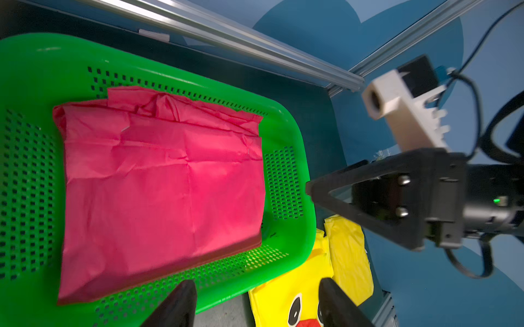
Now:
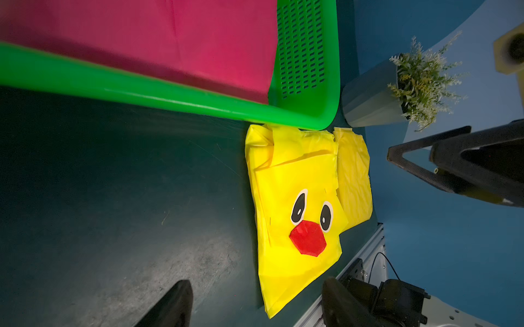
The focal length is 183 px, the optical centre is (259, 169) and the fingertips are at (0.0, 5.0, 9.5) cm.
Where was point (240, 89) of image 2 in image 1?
[238, 242]
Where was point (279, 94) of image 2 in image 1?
[271, 216]
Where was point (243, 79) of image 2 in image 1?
[240, 233]
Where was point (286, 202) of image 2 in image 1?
[282, 310]
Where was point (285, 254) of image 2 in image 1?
out of view
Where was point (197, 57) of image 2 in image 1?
[207, 237]
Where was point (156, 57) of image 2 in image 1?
[180, 253]
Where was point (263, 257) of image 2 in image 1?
out of view
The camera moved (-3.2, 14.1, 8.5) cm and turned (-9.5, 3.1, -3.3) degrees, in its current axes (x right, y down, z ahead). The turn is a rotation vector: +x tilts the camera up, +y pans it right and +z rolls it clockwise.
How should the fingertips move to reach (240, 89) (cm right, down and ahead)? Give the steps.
In image 1: (238, 242)
Lens distortion: small, but non-square pixels can throw off triangulation
Estimated depth ≈ 20.4 cm
Right of the camera ≈ -2.2 cm
Down from the camera ≈ -8.4 cm
From the fingertips = (right, down, depth) − fingertips = (-2.2, -8.4, 20.4) − (0.0, 5.0, 9.5) = (-2.2, -13.4, 10.9) cm
Would the fingertips close on that exact spot? no
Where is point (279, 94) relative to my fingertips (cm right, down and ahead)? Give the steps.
In image 1: (271, 216)
Lens distortion: small, but non-square pixels can throw off triangulation
Estimated depth ≈ 29.6 cm
Right of the camera ≈ 3.2 cm
Down from the camera ≈ -11.4 cm
From the fingertips = (right, down, depth) − fingertips = (3.2, -11.4, 29.6) − (0.0, 5.0, 9.5) = (3.2, -16.4, 20.1) cm
Would the fingertips close on that exact spot? no
